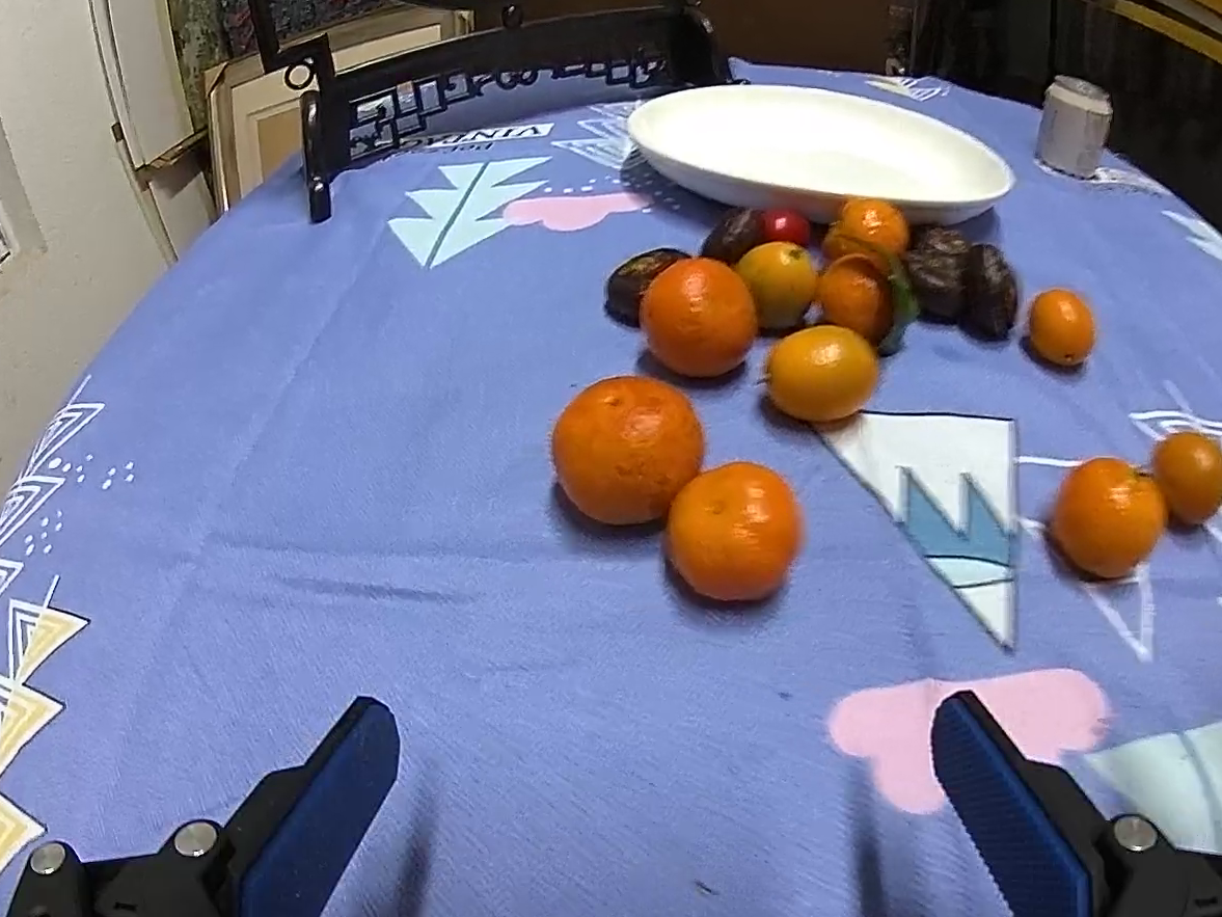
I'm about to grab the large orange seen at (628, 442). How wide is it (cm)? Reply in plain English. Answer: The breadth of the large orange seen at (628, 442) is about 4.4 cm.
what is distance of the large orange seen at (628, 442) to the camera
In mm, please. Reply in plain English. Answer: From the viewpoint of this photo, the large orange seen at (628, 442) is 176 mm away.
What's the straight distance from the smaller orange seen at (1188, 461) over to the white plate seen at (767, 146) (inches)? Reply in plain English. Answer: The Euclidean distance from the smaller orange seen at (1188, 461) to the white plate seen at (767, 146) measures 14.1 in.
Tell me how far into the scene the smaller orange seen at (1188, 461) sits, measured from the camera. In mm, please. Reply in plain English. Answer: The smaller orange seen at (1188, 461) sits 184 mm from the camera.
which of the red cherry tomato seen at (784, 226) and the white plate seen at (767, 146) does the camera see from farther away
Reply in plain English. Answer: Checking the red cherry tomato seen at (784, 226) against the white plate seen at (767, 146), the farther from the camera turns out to be the white plate.
